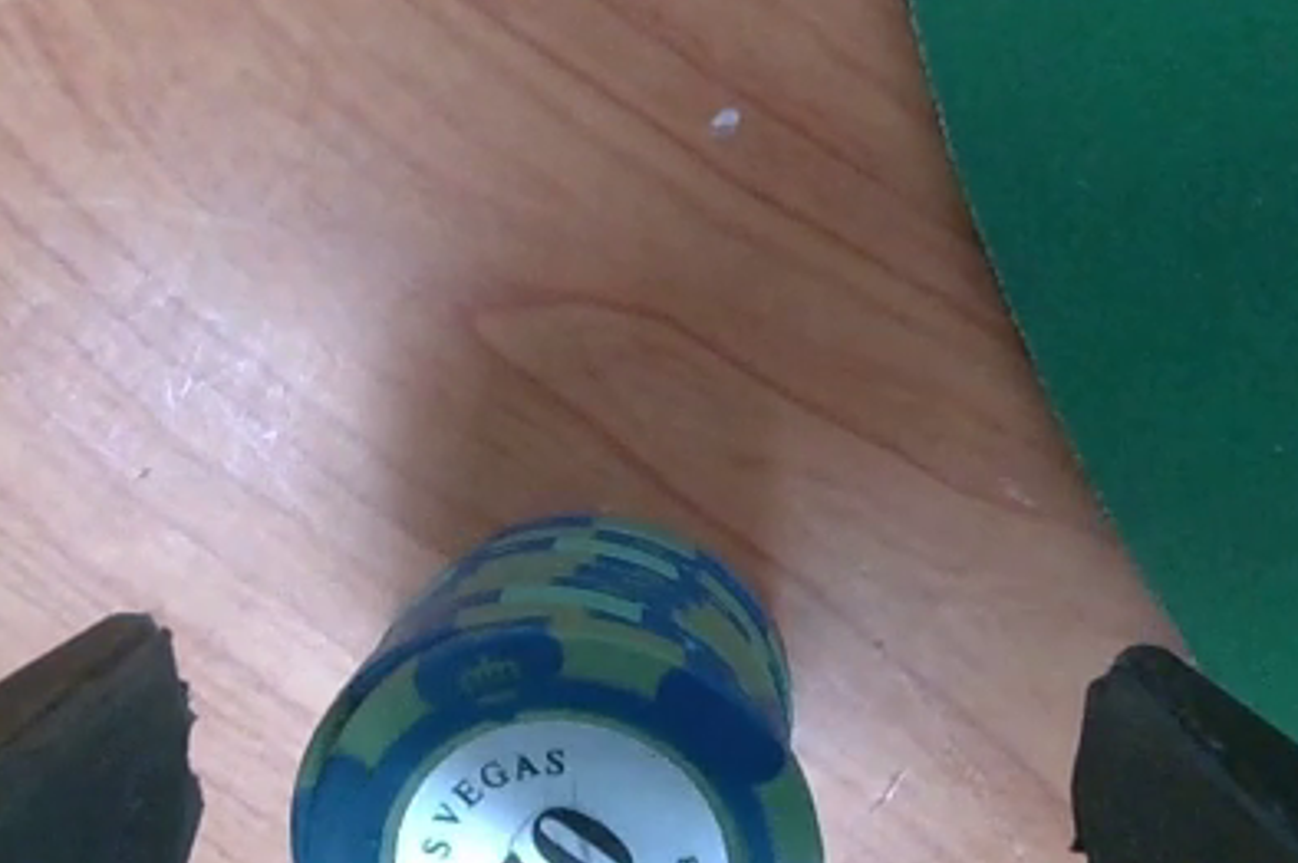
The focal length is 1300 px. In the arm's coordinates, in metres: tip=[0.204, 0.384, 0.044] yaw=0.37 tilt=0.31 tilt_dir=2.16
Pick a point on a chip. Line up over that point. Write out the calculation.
Chip: at (558, 828)
Going straight down, the gripper lands at: (645, 708)
Error right in the image ≈ -0.007 m
Error up in the image ≈ -0.009 m
Image right, in the arm's axes = (cos(yaw), sin(yaw)) = (cos(0.37), sin(0.37)) = (0.932, 0.362)
Image up, in the arm's axes = (-sin(yaw), cos(yaw)) = (-0.362, 0.932)
Move = error right × image right + error up × image up = -0.007 × (0.932, 0.362) + (-0.009) × (-0.362, 0.932) = (-0.003, -0.011) m
Goal = tip + move = (0.204, 0.384) + (-0.003, -0.011) = (0.201, 0.373) m
Length of the move = √((-0.003)² + (-0.011)²) = 0.011 m
Lined up already (within 0.02 m)? 0.011 < 0.02, so yes
